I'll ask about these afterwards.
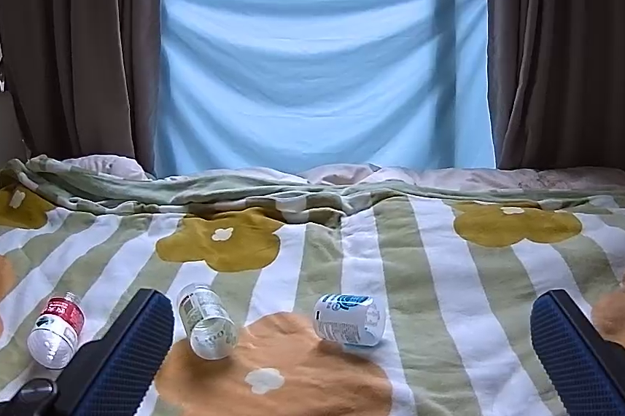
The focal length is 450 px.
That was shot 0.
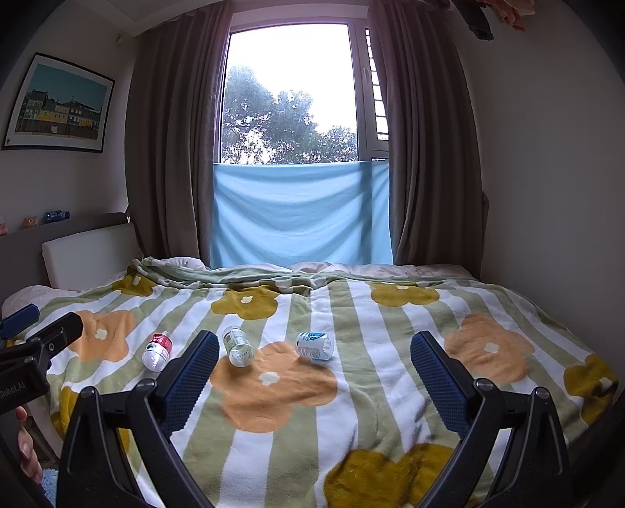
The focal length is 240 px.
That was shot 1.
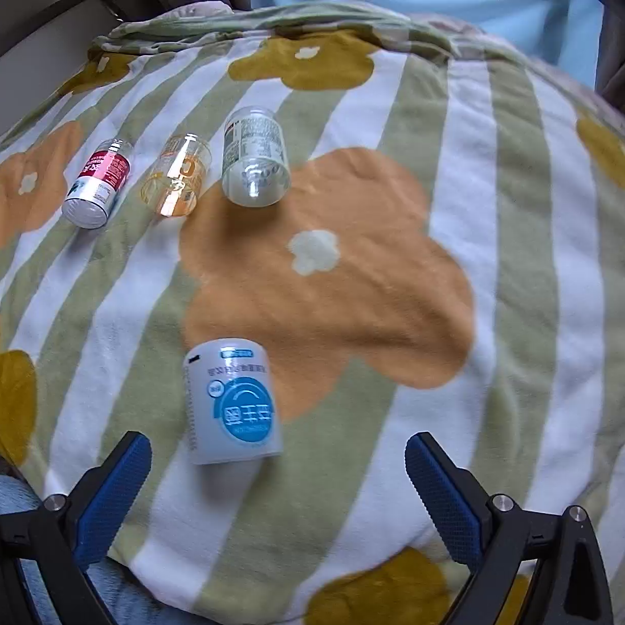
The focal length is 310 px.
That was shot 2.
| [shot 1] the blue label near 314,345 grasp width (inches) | 3.5 |
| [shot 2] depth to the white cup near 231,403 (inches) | 7.1 |
